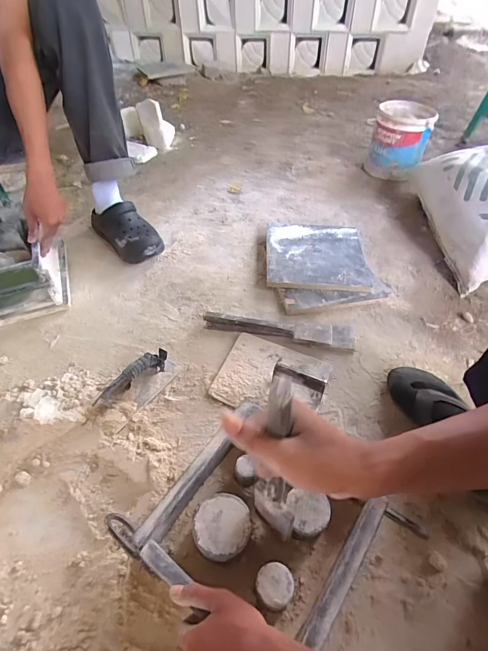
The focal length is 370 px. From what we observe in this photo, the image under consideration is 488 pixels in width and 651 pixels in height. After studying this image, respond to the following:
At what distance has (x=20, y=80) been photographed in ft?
2.158

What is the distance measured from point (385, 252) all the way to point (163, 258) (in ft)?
1.921

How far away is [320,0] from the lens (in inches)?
63.00

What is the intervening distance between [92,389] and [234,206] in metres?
0.678

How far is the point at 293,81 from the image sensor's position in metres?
1.806

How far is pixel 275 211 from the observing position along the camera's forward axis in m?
1.087

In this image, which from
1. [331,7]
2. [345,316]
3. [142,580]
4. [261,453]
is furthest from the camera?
[331,7]

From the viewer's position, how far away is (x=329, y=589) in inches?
16.40

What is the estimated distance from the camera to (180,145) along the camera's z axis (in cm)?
132.2

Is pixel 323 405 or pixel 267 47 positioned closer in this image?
pixel 323 405

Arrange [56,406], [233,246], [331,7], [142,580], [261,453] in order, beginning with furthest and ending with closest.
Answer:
[331,7]
[233,246]
[56,406]
[142,580]
[261,453]

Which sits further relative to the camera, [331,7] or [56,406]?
[331,7]

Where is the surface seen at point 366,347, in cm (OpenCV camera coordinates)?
(25.8, 4.6, 77.4)

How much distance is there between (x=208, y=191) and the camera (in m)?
1.131

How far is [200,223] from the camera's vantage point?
1.031 metres

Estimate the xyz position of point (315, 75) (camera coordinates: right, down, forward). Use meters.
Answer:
(0.365, -1.276, 1.881)

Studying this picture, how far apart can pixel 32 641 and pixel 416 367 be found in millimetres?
753

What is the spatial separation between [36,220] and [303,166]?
0.883 metres

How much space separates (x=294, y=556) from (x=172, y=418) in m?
0.312

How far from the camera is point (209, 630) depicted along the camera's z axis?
1.220 feet

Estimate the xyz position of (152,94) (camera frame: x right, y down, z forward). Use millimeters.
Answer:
(-412, -1041, 1654)

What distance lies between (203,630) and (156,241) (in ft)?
2.438

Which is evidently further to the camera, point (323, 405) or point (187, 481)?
point (323, 405)
